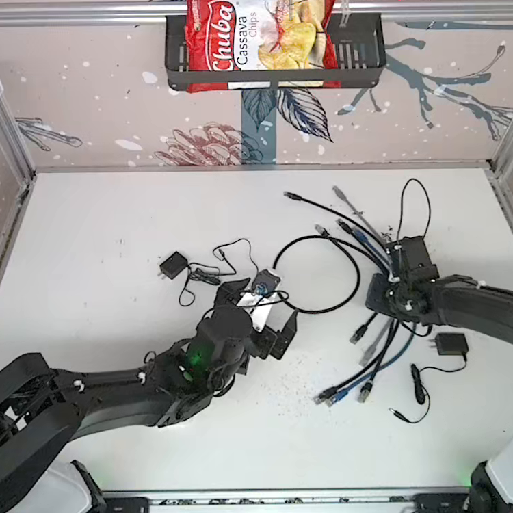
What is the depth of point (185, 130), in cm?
122.7
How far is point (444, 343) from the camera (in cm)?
92.9
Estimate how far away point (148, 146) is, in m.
1.256
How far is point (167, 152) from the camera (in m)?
1.267
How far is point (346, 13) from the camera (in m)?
0.933
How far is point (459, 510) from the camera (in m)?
0.748
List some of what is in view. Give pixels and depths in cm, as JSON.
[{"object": "short black cable with plug", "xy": [421, 392], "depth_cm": 86.5}, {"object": "red cassava chips bag", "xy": [226, 29], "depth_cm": 90.9}, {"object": "black power adapter", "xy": [173, 265], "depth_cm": 104.2}]
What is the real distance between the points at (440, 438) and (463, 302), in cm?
31.2
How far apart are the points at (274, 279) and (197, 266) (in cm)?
35.3
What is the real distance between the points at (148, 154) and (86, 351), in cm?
53.4
